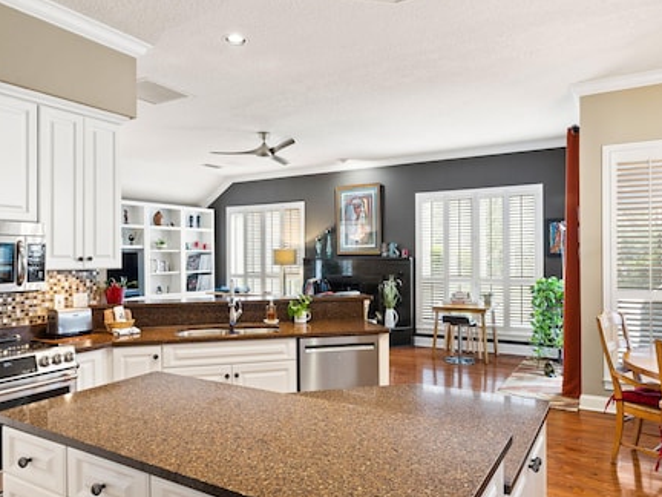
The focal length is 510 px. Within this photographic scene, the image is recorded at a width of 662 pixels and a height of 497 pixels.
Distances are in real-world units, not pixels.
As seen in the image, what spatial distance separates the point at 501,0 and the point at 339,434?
2716 millimetres

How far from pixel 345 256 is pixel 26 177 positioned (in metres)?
5.83

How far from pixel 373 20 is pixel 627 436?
3.57 meters

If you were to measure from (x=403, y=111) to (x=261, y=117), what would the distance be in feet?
5.01

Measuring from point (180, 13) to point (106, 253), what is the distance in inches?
65.5

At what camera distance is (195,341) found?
342cm

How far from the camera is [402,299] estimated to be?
7788 mm

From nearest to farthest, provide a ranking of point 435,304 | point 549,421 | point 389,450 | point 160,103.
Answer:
point 389,450, point 549,421, point 160,103, point 435,304

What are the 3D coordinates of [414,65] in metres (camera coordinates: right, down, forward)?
(0.65, -1.43, 4.06)

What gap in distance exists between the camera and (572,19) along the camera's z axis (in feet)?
10.7

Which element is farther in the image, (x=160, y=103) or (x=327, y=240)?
(x=327, y=240)

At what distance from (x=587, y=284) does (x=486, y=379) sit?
5.83ft

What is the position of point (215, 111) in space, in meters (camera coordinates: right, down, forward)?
(-1.20, -1.41, 5.33)

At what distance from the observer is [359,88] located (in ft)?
15.2

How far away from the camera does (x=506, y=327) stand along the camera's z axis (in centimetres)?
716

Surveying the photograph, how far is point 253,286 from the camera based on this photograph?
9779 millimetres

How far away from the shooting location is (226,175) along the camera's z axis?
9484mm

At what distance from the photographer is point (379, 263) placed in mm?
7974

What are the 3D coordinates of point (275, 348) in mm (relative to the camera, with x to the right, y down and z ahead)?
(-396, 710, 3590)

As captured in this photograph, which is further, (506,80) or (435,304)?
(435,304)

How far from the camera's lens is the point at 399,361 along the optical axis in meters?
6.71

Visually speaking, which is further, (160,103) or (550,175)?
(550,175)

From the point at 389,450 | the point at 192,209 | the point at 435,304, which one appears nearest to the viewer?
the point at 389,450
